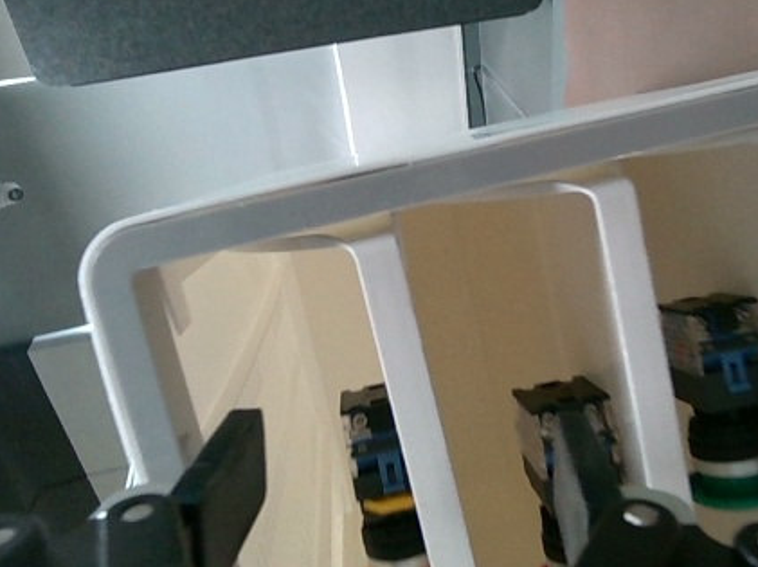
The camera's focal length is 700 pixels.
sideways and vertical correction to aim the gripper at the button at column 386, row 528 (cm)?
1.3 cm to the left, then 6.5 cm down.

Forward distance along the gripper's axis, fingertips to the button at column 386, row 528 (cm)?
8.5 cm.

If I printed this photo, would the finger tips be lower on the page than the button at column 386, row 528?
No.

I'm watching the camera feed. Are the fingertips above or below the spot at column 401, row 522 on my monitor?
Above.

